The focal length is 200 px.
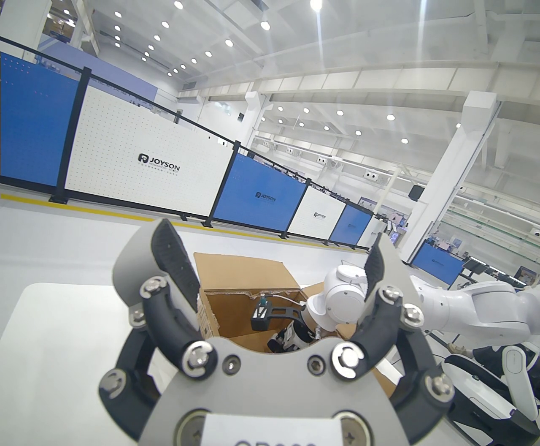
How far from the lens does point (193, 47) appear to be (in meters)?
8.276

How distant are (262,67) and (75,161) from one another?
30.662 feet

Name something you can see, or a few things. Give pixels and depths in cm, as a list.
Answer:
- box (244, 271): 54.7 cm

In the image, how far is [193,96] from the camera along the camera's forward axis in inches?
376.43

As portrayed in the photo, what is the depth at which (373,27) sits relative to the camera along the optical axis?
533.1 cm

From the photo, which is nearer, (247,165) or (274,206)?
(247,165)

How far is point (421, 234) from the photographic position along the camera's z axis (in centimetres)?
602.6

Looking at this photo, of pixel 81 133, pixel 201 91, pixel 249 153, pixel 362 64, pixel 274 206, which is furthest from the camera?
pixel 201 91

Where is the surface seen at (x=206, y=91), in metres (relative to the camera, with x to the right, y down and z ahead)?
(-3.348, -6.392, 9.567)

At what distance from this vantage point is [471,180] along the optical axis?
22.656 ft

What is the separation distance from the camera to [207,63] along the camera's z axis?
29.464 ft

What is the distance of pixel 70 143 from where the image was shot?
164.1 cm

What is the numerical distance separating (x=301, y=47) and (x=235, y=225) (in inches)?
296.05

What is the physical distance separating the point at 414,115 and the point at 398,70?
1549 mm

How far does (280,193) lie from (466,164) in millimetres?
5804

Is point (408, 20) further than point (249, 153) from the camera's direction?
Yes

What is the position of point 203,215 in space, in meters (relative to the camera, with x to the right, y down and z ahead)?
(-0.973, -0.106, 2.736)

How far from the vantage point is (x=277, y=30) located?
264.08 inches
